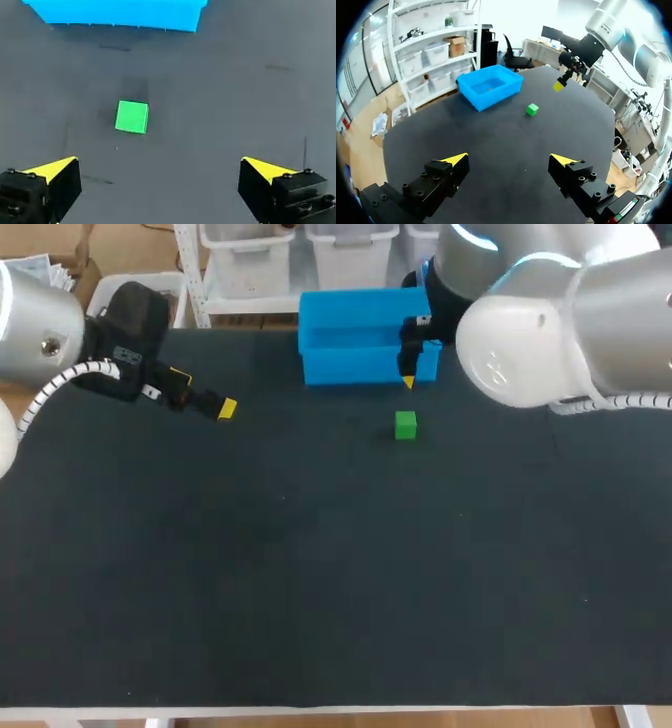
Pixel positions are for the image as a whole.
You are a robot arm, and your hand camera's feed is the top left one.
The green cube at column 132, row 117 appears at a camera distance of 21.7 centimetres.
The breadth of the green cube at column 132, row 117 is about 3.2 centimetres.
